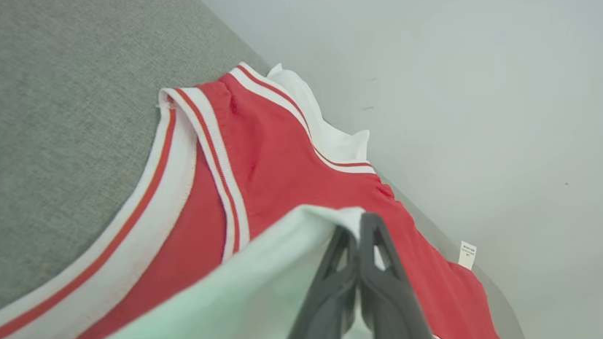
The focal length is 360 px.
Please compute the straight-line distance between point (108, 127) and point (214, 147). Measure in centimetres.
5.5 cm.

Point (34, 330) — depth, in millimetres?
121 mm.

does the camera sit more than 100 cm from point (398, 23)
No.

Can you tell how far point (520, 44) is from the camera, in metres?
0.486 m.

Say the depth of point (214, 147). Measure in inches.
8.7 in.

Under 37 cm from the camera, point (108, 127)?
Yes.

